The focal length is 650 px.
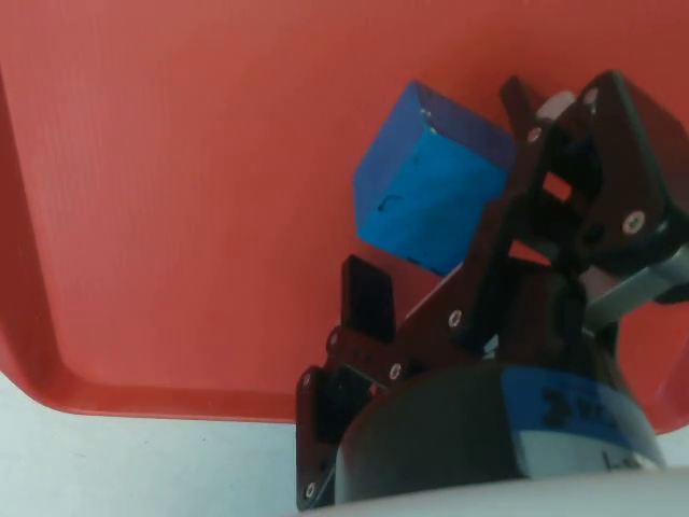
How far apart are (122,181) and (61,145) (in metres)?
0.027

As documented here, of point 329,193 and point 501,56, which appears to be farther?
point 329,193

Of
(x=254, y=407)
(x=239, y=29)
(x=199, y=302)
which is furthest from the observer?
(x=254, y=407)

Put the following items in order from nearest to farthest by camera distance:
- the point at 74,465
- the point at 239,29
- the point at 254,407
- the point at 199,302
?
the point at 239,29 < the point at 199,302 < the point at 254,407 < the point at 74,465

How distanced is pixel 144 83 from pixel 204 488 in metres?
0.256

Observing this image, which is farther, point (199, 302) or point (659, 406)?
point (659, 406)

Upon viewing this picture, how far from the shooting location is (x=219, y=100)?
0.852ft

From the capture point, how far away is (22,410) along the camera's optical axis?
1.188 ft

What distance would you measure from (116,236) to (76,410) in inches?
4.11

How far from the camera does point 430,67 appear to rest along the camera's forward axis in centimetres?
25.4

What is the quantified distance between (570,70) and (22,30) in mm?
207

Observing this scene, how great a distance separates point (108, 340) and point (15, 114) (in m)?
0.120

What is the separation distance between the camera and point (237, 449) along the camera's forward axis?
0.385m

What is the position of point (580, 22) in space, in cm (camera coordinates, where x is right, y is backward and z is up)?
(8.7, -24.6, 9.2)

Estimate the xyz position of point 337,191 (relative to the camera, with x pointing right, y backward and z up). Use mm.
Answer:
(-4, -285, 34)

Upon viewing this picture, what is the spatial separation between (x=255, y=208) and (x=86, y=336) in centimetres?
11.6

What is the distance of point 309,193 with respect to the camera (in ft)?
0.935

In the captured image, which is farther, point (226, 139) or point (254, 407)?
point (254, 407)

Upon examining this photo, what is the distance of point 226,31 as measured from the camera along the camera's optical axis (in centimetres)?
24.4

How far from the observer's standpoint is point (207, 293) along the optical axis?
31.6cm

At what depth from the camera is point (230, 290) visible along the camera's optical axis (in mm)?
315

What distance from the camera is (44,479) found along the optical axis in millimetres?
397

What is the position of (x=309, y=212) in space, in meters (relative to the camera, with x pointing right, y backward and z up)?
(-0.017, -0.291, 0.026)
